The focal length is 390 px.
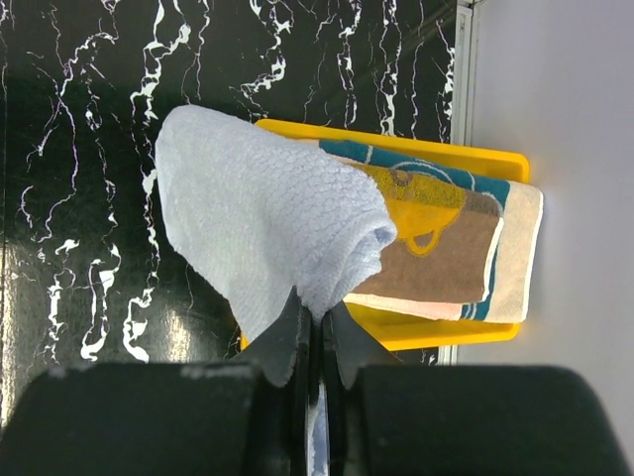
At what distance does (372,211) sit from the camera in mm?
128

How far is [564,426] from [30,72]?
48.1 cm

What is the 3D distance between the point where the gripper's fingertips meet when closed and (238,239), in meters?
0.044

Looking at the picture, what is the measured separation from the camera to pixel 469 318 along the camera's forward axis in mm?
497

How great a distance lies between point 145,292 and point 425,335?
32.8cm

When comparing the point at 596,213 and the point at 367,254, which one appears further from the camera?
the point at 596,213

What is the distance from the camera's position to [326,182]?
0.134m

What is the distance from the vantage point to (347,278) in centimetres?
12.7

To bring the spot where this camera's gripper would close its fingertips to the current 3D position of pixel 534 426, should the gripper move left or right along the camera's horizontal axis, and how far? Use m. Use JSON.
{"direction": "right", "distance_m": 0.019}

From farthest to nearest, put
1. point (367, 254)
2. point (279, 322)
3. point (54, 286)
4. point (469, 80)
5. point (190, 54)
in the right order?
1. point (469, 80)
2. point (190, 54)
3. point (54, 286)
4. point (367, 254)
5. point (279, 322)

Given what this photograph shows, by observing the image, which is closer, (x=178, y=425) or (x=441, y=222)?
(x=178, y=425)

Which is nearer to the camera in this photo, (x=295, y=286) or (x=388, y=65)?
(x=295, y=286)

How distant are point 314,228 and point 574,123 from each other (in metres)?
0.465

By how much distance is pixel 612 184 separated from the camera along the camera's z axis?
41.5 cm

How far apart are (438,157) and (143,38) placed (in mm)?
349

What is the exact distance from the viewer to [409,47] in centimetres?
51.0

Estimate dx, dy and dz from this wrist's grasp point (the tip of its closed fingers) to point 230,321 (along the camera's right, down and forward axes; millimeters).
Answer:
(-103, 72, 299)

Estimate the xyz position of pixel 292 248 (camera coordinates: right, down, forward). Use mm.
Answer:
(-10, 2, 135)

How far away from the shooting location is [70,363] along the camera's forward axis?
393 mm

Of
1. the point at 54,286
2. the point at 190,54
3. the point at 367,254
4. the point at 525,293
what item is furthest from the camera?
the point at 525,293

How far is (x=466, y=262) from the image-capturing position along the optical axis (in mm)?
426

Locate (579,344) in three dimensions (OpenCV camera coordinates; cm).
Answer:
(30.1, 11.9, 44.8)

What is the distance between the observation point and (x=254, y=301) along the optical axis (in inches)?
6.37

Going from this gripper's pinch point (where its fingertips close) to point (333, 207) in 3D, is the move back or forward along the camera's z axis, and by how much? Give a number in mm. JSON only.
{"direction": "back", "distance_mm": 19}

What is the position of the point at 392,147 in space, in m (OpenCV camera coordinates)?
(0.080, -0.106, 0.434)

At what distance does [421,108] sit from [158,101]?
32.9 centimetres

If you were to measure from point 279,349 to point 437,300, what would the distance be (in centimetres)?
36.8
